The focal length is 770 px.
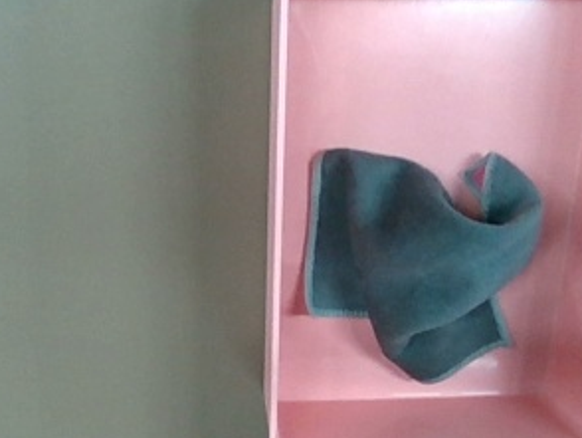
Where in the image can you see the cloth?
(416,256)

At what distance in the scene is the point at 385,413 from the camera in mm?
584

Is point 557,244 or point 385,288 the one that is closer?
point 385,288

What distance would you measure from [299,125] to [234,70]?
0.059 meters

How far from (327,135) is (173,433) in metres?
0.253

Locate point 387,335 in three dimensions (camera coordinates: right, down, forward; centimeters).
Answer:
(6.8, 8.6, 56.6)

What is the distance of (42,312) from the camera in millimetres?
544

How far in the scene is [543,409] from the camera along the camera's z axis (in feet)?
1.973

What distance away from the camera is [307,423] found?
1.845ft

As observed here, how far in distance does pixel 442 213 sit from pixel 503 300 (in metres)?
0.116

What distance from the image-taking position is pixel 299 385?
58.9 centimetres

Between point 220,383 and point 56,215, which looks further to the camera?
point 220,383

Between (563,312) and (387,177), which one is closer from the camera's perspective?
(387,177)

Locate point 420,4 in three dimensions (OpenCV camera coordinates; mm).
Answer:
(83, -139, 544)

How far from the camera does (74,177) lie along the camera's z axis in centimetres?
52.9

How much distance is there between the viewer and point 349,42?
54.1cm

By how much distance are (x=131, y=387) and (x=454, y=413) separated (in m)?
0.246

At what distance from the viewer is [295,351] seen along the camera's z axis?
1.911ft
